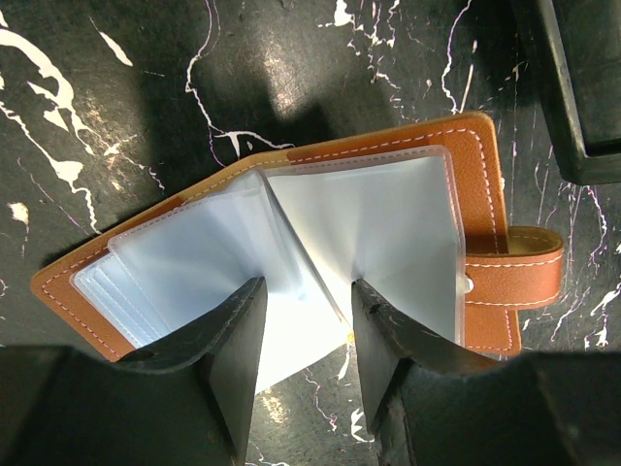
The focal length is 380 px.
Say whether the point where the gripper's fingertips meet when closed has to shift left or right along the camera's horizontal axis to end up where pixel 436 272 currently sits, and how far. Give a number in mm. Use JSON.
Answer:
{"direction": "right", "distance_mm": 40}

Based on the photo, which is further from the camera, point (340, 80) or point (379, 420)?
point (340, 80)

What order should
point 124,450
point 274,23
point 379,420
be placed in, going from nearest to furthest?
1. point 124,450
2. point 379,420
3. point 274,23

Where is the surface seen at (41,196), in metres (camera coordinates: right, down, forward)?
(-0.085, -0.013, 0.117)

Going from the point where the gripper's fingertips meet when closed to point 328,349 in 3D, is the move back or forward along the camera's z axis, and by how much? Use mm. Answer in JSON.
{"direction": "forward", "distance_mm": 33}

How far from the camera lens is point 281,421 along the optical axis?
0.206 m

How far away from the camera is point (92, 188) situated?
121mm

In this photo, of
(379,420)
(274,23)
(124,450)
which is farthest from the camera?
(274,23)

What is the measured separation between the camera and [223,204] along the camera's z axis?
4.99 inches

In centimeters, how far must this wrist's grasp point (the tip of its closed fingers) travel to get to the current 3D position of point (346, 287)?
1.6

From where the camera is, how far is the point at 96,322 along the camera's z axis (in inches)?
5.23

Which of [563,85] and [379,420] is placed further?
[563,85]

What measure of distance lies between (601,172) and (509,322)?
62mm

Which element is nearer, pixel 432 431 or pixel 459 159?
pixel 432 431

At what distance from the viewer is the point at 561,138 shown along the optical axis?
0.128 metres

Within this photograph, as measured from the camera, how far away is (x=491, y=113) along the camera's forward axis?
0.489 ft

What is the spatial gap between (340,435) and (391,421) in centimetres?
17.7

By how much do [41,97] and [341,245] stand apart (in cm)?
10.0

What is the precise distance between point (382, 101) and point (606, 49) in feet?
0.211

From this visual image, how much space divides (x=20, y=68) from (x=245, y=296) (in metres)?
0.087

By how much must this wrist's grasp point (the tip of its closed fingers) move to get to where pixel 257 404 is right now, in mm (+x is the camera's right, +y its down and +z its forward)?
(-26, 67, 44)

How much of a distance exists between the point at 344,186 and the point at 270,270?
0.049m

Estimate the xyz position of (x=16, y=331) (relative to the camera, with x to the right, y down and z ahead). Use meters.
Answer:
(-0.108, 0.035, 0.137)

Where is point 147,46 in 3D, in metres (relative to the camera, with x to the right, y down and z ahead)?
(-0.047, -0.054, 0.107)

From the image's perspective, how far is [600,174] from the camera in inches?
5.17

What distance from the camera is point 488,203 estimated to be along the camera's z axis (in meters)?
0.104

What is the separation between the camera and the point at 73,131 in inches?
4.39
